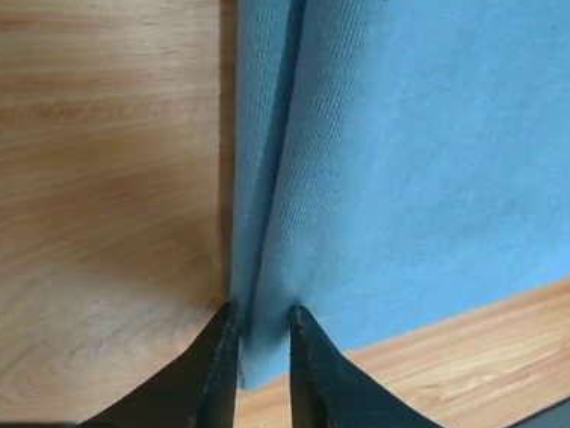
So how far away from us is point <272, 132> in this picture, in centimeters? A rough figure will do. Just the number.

12

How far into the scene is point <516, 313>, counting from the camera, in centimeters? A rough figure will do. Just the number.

25

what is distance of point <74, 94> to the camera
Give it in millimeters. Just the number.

97

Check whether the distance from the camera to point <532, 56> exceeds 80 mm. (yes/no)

Yes

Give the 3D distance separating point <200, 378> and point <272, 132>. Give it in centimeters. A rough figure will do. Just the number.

5

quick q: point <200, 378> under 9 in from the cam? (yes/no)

Yes

